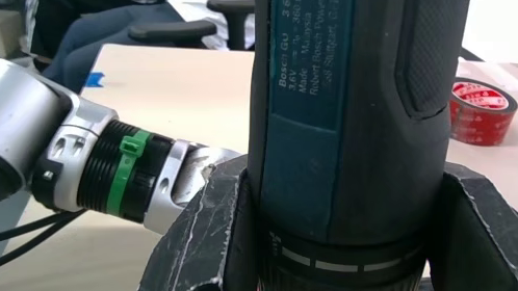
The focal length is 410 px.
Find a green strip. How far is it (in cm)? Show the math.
Position in the image: (133, 146)
Edge pixels: (107, 212), (138, 131)
Apparent size = sqrt((138 - 107)^2 + (212 - 131)^2) = 87 px
Real size: about 5.2 cm
Distance from the camera = focal length * real size / apparent size = 410 * 5.2 / 87 = 24.5 cm
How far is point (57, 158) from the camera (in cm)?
22.9
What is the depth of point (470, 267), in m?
0.068
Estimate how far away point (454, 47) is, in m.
0.063
